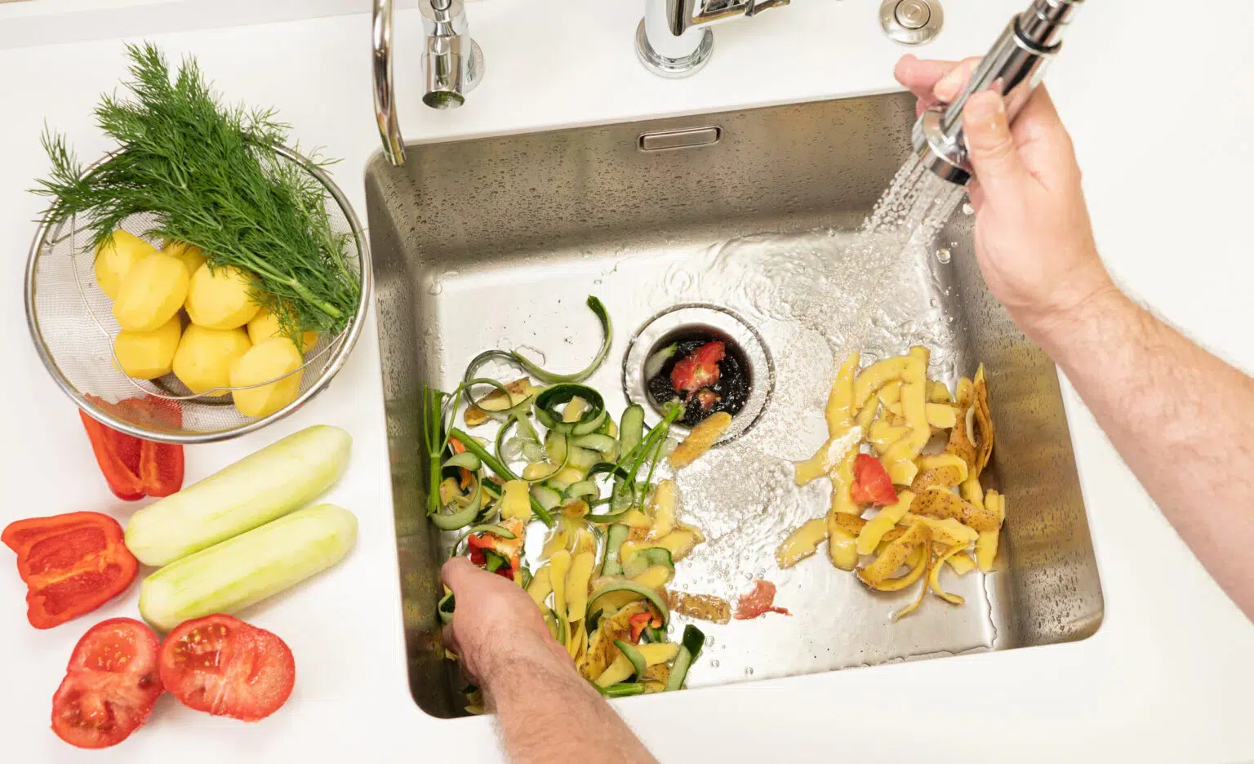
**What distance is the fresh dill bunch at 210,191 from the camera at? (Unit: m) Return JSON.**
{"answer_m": 0.751}

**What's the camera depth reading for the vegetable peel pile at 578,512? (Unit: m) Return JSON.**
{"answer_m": 0.917}

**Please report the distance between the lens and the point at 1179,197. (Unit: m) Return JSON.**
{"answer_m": 0.828}

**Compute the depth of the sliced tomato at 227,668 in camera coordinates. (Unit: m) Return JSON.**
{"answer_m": 0.706}

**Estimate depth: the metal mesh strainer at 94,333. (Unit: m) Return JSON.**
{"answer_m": 0.764}

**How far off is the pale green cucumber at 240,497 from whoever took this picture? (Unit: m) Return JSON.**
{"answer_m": 0.748}

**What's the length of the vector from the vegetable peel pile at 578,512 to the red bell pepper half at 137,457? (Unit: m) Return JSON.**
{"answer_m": 0.320}

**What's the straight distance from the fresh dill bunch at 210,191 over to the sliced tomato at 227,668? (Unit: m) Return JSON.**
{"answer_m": 0.294}

